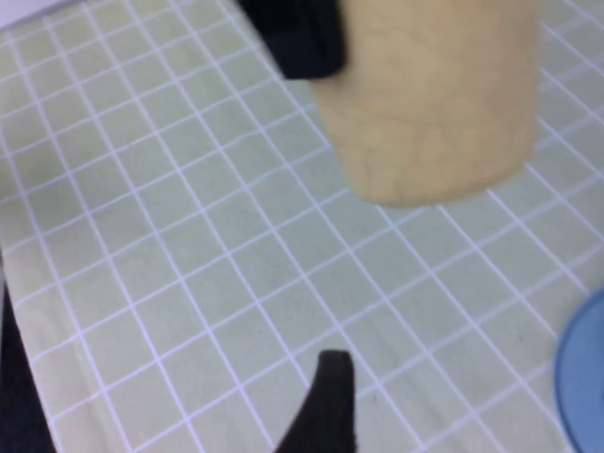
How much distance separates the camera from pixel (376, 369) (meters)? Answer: ~0.39 m
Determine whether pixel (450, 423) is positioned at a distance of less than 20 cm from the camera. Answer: No
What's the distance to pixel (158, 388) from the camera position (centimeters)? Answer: ~40 cm
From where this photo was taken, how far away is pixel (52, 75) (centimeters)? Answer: ~57 cm
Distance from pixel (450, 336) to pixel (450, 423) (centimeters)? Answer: ~6 cm
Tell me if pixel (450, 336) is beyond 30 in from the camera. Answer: No
